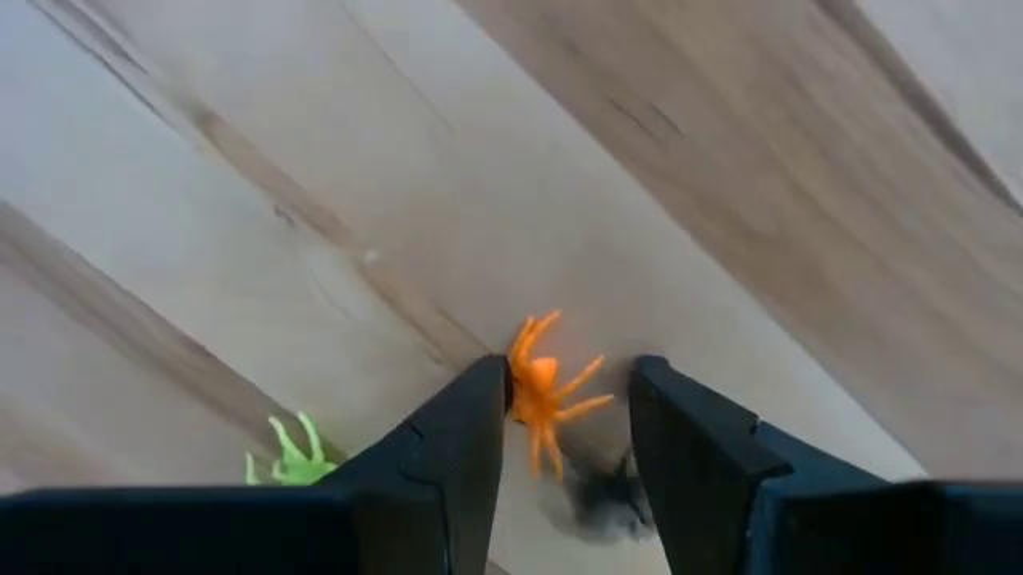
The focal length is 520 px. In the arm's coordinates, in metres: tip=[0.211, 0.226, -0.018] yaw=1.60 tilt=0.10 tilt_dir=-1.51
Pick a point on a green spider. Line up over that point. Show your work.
Green spider: pixel (296, 470)
Spot straight below the gripper: (571, 375)
Gap right in the image ≈ -0.059 m
Gap up in the image ≈ -0.021 m
Image right, in the arm's axes = (cos(yaw), sin(yaw)) = (cos(1.60), sin(1.60)) = (-0.029, 1.000)
Image up, in the arm's axes = (-sin(yaw), cos(yaw)) = (-1.000, -0.029)
Move = gap right · image right + gap up · image up = -0.059 · (-0.029, 1.000) + (-0.021) · (-1.000, -0.029) = (0.023, -0.058) m
New position = tip + move = (0.211, 0.226) + (0.023, -0.058) = (0.234, 0.168) m
Length of the move = √(0.023² + (-0.058)²) = 0.062 m
Already lined up (within 0.02 m)? 0.062 ≥ 0.02, so no
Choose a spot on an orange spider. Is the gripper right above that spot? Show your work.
Orange spider: pixel (537, 409)
Spot straight below the gripper: (571, 375)
Gap right in the image ≈ -0.006 m
Gap up in the image ≈ -0.005 m
Image right, in the arm's axes = (cos(yaw), sin(yaw)) = (cos(1.60), sin(1.60)) = (-0.029, 1.000)
Image up, in the arm's axes = (-sin(yaw), cos(yaw)) = (-1.000, -0.029)
Move = gap right · image right + gap up · image up = -0.006 · (-0.029, 1.000) + (-0.005) · (-1.000, -0.029) = (0.005, -0.006) m
New position = tip + move = (0.211, 0.226) + (0.005, -0.006) = (0.216, 0.220) m
Length of the move = √(0.005² + (-0.006)²) = 0.008 m
Lined up (within 0.02 m)? 0.008 < 0.02, so yes
